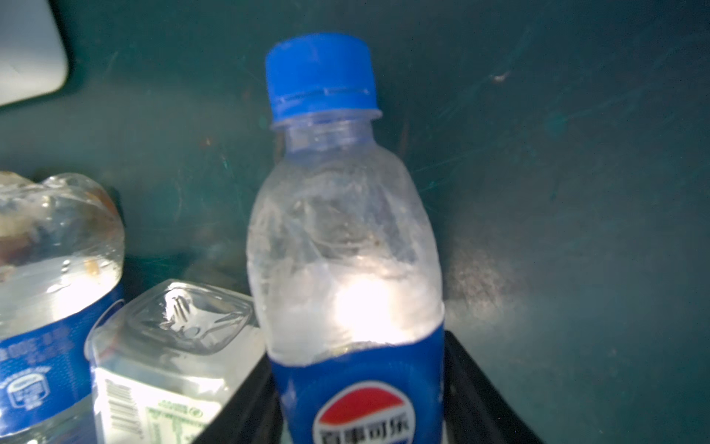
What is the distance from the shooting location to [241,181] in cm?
11.6

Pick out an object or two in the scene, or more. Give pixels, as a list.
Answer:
- blue-capped bottle [345,269]

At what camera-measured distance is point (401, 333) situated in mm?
62

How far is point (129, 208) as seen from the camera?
0.431 ft

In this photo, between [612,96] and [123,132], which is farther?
[123,132]

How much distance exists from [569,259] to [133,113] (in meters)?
0.199

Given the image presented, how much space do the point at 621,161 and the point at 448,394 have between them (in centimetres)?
9.5

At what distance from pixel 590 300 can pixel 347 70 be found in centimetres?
12.2

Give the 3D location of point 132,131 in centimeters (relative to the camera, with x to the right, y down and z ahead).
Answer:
(-10.8, -3.4, 12.0)

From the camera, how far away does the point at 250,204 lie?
4.64 inches

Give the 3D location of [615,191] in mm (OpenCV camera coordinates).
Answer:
(92, -5, 89)

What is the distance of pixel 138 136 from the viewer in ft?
0.394

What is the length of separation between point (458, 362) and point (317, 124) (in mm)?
76

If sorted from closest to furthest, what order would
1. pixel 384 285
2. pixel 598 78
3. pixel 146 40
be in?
pixel 384 285 < pixel 598 78 < pixel 146 40

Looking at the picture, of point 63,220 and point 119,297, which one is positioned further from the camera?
point 119,297

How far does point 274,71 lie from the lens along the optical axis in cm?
6.3

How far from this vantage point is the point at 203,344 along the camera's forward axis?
0.322ft

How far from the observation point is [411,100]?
0.095 meters
